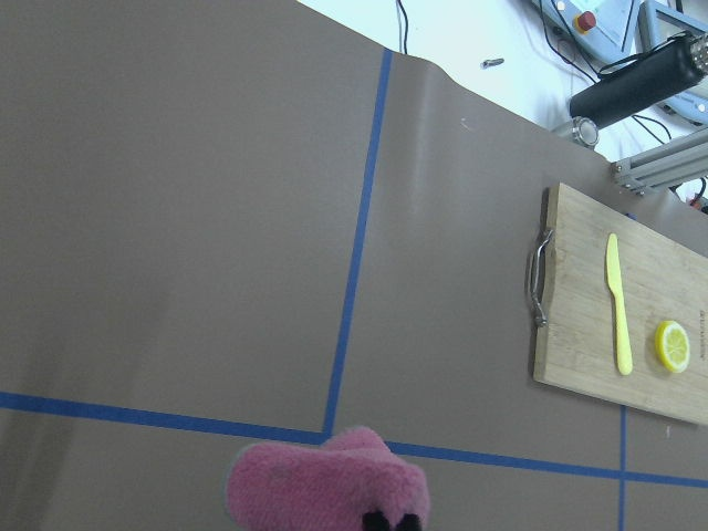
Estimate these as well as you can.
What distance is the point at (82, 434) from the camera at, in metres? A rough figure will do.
0.36 m
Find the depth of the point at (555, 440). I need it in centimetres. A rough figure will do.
57 cm
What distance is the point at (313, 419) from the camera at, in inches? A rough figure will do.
17 in
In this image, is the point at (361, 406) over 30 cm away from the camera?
Yes
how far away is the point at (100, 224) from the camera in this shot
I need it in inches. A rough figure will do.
15 in
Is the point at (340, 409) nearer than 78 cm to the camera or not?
Yes
